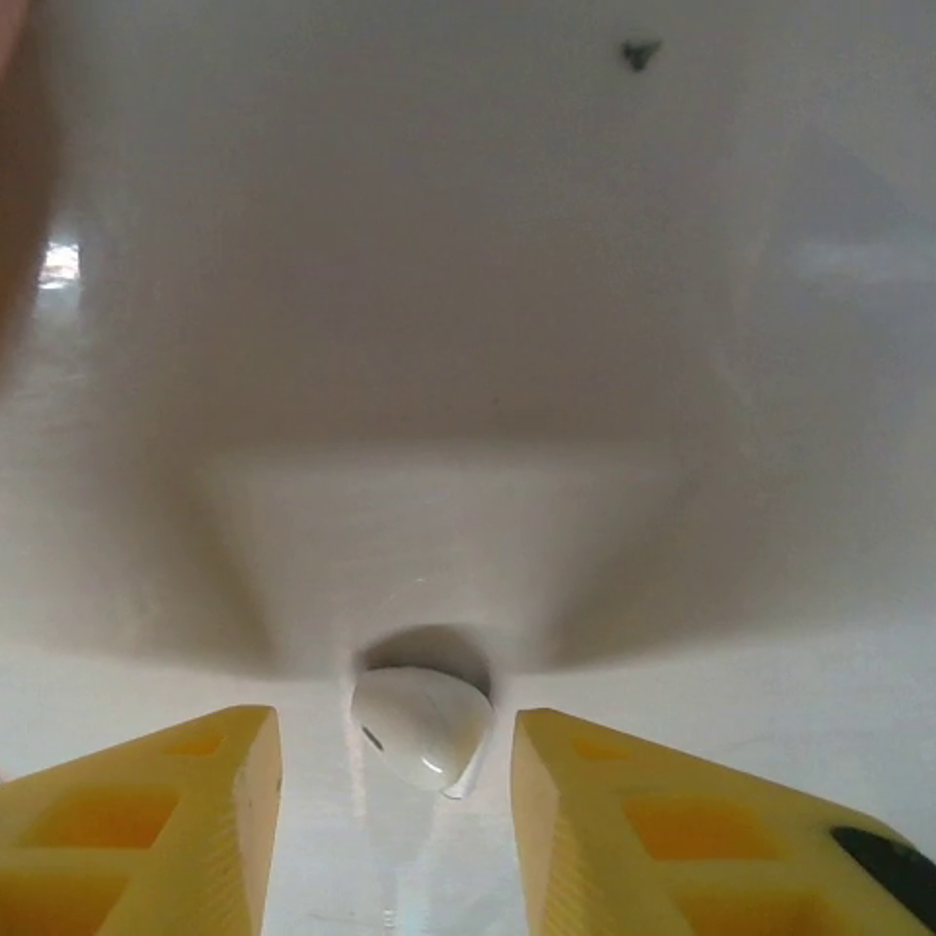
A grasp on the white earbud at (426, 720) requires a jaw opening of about 1.7 cm.
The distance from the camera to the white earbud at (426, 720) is 8.9 cm.
